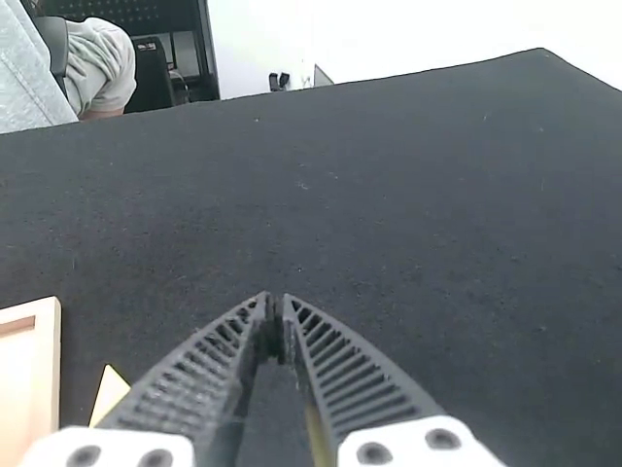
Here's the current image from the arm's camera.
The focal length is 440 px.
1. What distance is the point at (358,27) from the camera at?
approx. 77.1cm
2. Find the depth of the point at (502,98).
approx. 36.1cm
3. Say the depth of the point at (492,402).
approx. 19.3cm
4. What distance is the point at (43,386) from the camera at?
approx. 20.3cm
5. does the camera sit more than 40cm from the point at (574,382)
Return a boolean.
false
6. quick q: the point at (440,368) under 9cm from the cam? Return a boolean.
false
